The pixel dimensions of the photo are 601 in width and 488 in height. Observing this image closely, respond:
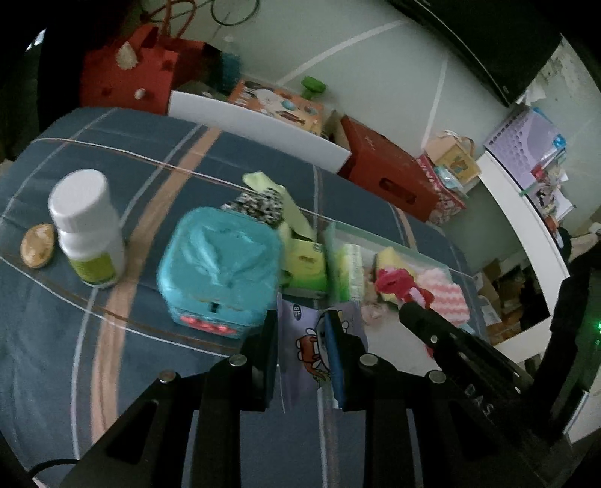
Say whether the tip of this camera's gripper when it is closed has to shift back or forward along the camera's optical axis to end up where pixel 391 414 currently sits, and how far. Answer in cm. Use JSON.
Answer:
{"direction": "back", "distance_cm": 8.0}

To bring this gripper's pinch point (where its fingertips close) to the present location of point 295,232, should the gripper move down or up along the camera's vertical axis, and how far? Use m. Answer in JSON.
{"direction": "up", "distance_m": 0.065}

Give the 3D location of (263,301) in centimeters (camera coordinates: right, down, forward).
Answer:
(-2.3, 2.8, 14.6)

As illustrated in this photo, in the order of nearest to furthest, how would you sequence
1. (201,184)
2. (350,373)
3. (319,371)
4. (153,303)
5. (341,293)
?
1. (350,373)
2. (319,371)
3. (153,303)
4. (341,293)
5. (201,184)

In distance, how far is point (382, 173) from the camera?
0.56 meters

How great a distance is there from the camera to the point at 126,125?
0.870 feet

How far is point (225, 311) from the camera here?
134 millimetres

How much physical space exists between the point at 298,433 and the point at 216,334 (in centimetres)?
12.5

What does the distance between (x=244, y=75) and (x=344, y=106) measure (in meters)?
0.34

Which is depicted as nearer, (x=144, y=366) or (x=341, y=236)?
(x=144, y=366)

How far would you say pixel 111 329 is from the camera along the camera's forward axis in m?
0.15

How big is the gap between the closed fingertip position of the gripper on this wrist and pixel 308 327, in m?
0.01

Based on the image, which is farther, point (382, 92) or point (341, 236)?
point (382, 92)

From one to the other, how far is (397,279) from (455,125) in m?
0.87

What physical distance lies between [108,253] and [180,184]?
6.01 inches

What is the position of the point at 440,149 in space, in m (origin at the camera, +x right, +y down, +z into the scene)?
(0.512, -0.391, 0.653)

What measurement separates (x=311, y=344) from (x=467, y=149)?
37.85 inches

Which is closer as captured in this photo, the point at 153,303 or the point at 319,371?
the point at 319,371

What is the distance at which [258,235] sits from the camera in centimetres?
16.8

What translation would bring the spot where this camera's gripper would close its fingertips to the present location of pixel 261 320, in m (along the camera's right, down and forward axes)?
(-0.024, 0.006, 0.014)

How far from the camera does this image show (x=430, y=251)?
1.565 feet

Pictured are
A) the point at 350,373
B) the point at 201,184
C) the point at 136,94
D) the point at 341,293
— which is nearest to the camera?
the point at 350,373

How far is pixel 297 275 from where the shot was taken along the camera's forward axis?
0.807ft

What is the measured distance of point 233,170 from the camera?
32.1 cm

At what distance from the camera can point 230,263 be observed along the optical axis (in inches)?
5.74

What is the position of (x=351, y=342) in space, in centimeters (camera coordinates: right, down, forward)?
(2.2, 3.6, 9.1)

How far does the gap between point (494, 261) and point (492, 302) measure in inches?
40.56
